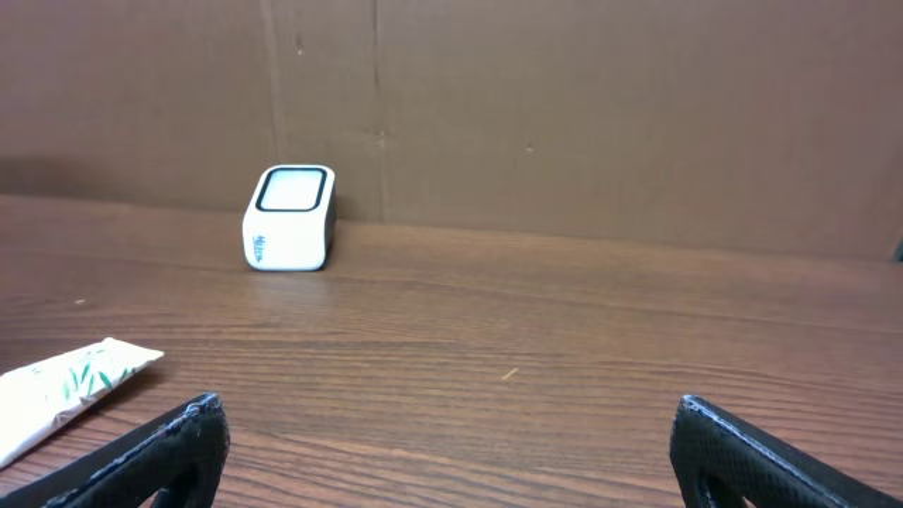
Operator: The green packet at (51, 388), left of the hand or right of it?
Robot: The green packet at (51, 388)? left.
Operator: What is the projected distance from the fingertips to the green packet at (51, 388) along the approach direction?
Robot: Around 16.3 cm to go.
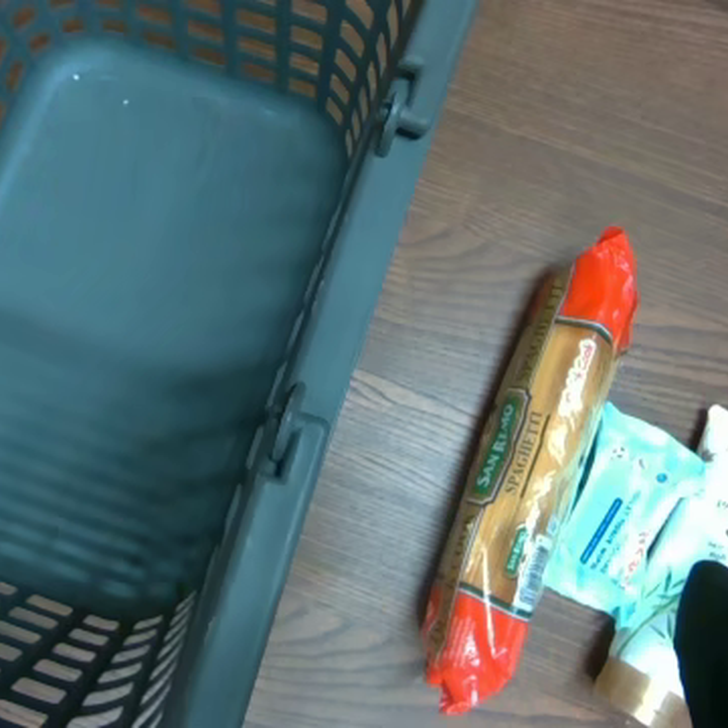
Operator: The green packet at (644, 472), left of the hand or right of it?
Robot: The green packet at (644, 472)? right.
Operator: What is the projected distance from the fingertips to the basket at (41, 209) along the approach direction?
Robot: Around 37.3 cm to go.
